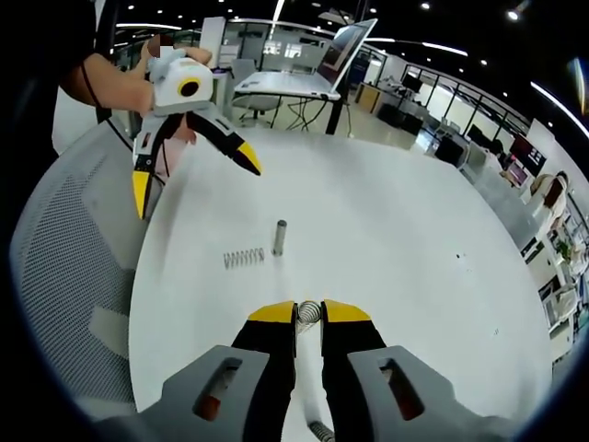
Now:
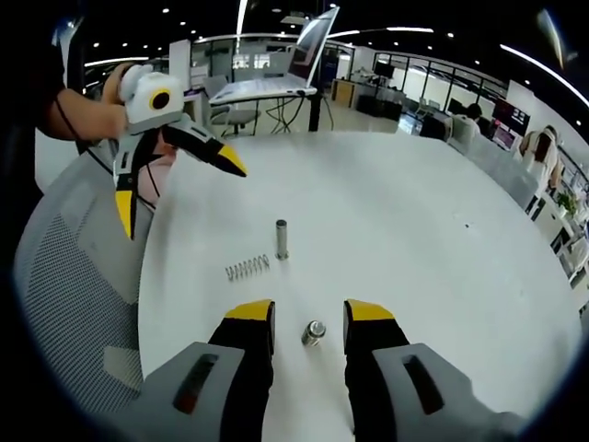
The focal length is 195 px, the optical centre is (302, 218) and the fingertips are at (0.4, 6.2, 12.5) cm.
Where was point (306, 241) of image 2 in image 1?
[302, 242]
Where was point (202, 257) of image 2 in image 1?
[204, 240]
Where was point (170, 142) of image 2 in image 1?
[193, 127]
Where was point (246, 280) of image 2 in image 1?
[241, 269]
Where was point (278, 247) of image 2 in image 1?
[275, 244]
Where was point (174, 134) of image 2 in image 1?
[197, 121]
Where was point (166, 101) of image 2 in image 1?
[194, 90]
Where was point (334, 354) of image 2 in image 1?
[305, 354]
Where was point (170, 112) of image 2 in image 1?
[197, 101]
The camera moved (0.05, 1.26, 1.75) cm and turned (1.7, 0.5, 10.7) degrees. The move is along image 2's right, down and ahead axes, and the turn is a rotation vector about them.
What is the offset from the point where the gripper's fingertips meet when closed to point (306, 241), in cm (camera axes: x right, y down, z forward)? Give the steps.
Match in image 1: (302, 242)
Lens distortion: small
Without the rotation = (302, 242) rotated by (-1.7, -0.5, -10.7) degrees = (305, 248)
Disparity in y = 248 - 241 = 7 px, too small to triangulate
Estimated depth ≈ 26.2 cm
Right of the camera = (x - centre x) × depth / focal length = (306 - 302) × 26.2 / 195 = 0.5 cm
Down from the camera = (y - centre y) × depth / focal length = (241 - 218) × 26.2 / 195 = 3.1 cm
Offset = (right, down, depth) - fingertips = (0.5, 3.1, 26.2) - (0.4, 6.2, 12.5) = (0.1, -3.1, 13.7) cm
Between the fingers? no
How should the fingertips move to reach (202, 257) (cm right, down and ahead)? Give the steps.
Match in image 1: (204, 240)
Lens distortion: too large to triangulate
Estimated depth ≈ 22.8 cm
Right of the camera ≈ -13.0 cm
Down from the camera ≈ 5.1 cm
Offset = (right, down, depth) - fingertips = (-13.0, 5.1, 22.8) - (0.4, 6.2, 12.5) = (-13.4, -1.1, 10.3) cm
Between the fingers? no
